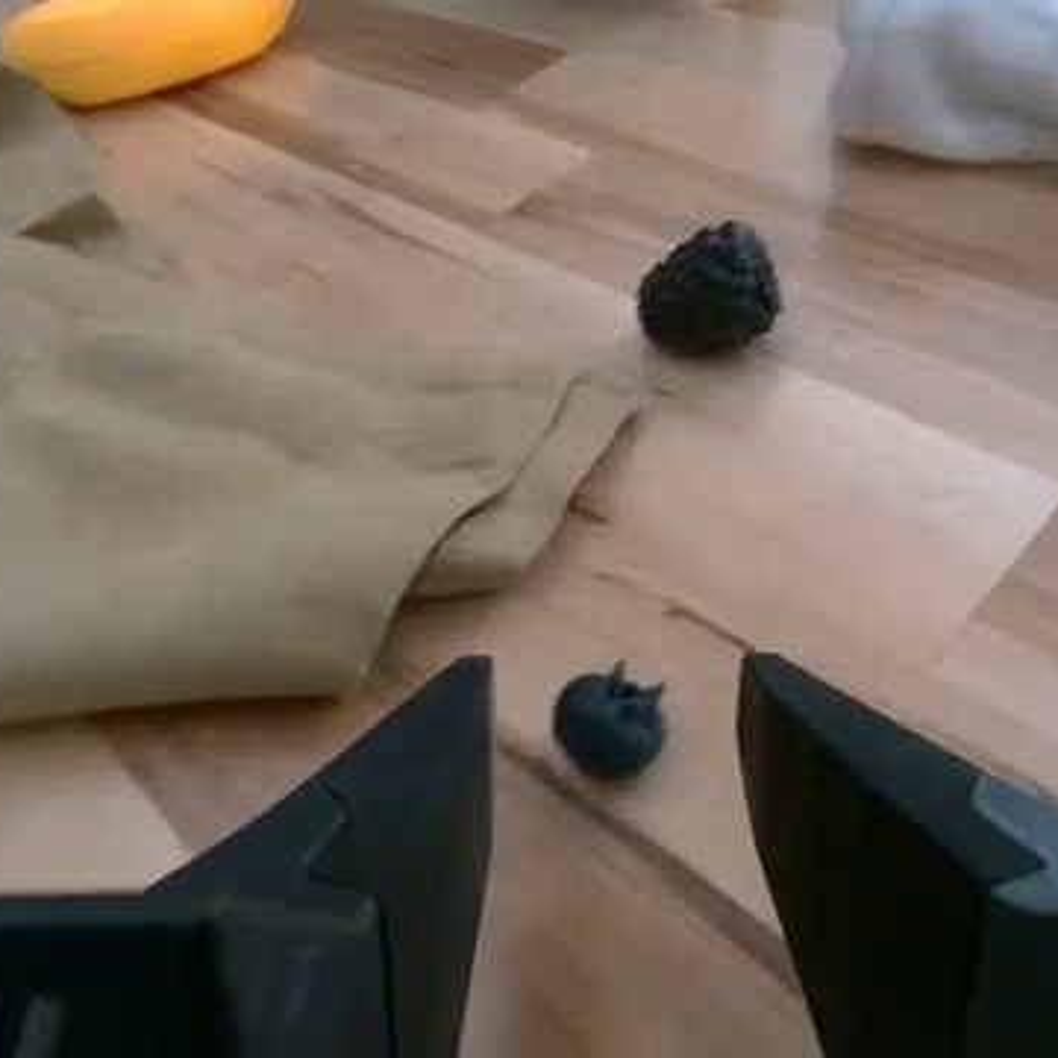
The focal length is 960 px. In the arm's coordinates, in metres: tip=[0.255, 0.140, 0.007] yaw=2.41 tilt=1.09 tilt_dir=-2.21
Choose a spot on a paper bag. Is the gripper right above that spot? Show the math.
Paper bag: at (22, 504)
Spot straight below the gripper: (648, 780)
Error right in the image ≈ -0.114 m
Error up in the image ≈ 0.066 m
Image right, in the arm's axes = (cos(yaw), sin(yaw)) = (cos(2.41), sin(2.41)) = (-0.744, 0.668)
Image up, in the arm's axes = (-sin(yaw), cos(yaw)) = (-0.668, -0.744)
Move = error right × image right + error up × image up = -0.114 × (-0.744, 0.668) + 0.066 × (-0.668, -0.744) = (0.041, -0.125) m
New position = tip + move = (0.255, 0.140) + (0.041, -0.125) = (0.296, 0.015) m
Distance to move = √(0.041² + (-0.125)²) = 0.132 m
Lined up (within 0.02 m)? 0.132 ≥ 0.02, so no
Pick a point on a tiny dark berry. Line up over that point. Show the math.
Tiny dark berry: at (606, 721)
Spot straight below the gripper: (648, 780)
Error right in the image ≈ -0.005 m
Error up in the image ≈ 0.007 m
Image right, in the arm's axes = (cos(yaw), sin(yaw)) = (cos(2.41), sin(2.41)) = (-0.744, 0.668)
Image up, in the arm's axes = (-sin(yaw), cos(yaw)) = (-0.668, -0.744)
Move = error right × image right + error up × image up = -0.005 × (-0.744, 0.668) + 0.007 × (-0.668, -0.744) = (-0.001, -0.009) m
New position = tip + move = (0.255, 0.140) + (-0.001, -0.009) = (0.254, 0.131) m
Distance to move = √((-0.001)² + (-0.009)²) = 0.009 m
Lined up before the move (within 0.02 m)? 0.009 < 0.02, so yes
